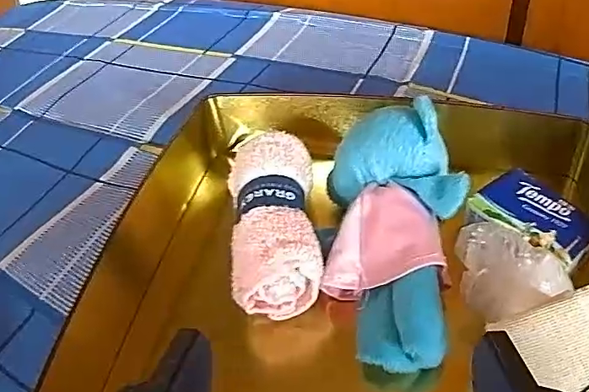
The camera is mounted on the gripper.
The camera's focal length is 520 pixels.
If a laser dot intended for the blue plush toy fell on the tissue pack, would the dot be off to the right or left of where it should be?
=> Right
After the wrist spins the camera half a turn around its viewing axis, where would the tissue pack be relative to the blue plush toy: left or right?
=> Left
